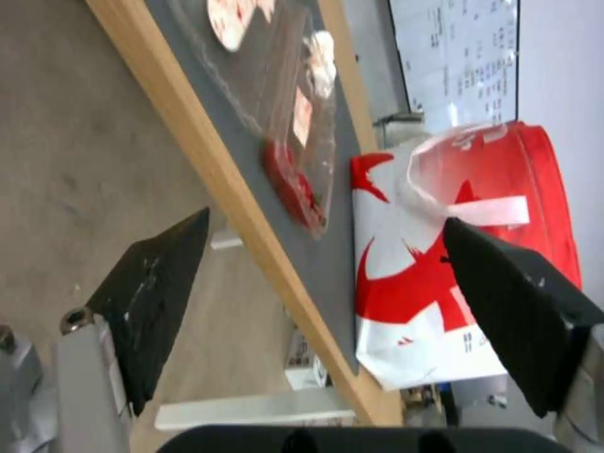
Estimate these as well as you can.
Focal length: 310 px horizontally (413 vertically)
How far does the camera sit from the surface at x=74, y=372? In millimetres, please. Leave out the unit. 63
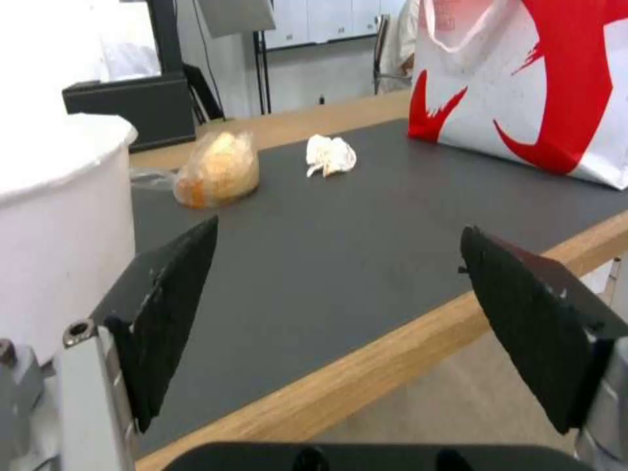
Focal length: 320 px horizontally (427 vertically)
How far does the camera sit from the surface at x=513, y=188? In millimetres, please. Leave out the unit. 352
